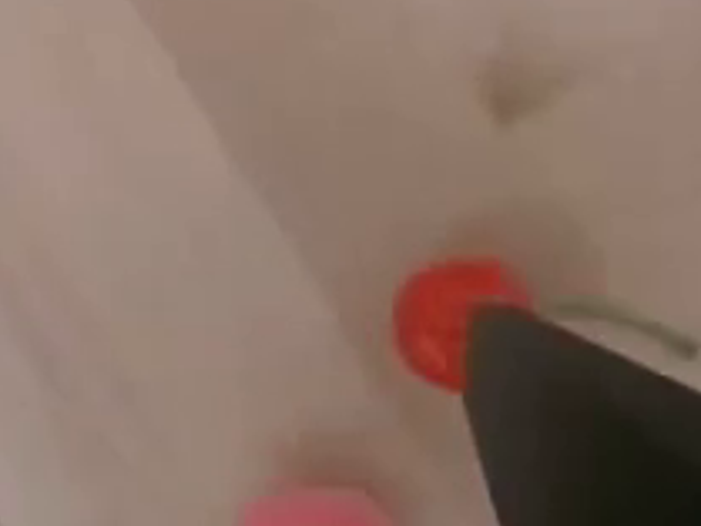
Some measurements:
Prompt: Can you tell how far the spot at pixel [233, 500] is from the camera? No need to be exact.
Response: It's about 24 centimeters away.

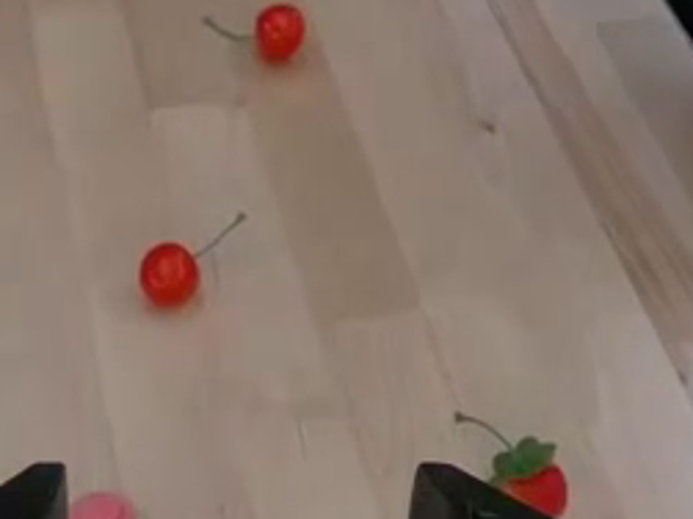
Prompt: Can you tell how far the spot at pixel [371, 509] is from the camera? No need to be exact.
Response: It's about 35 centimeters away.

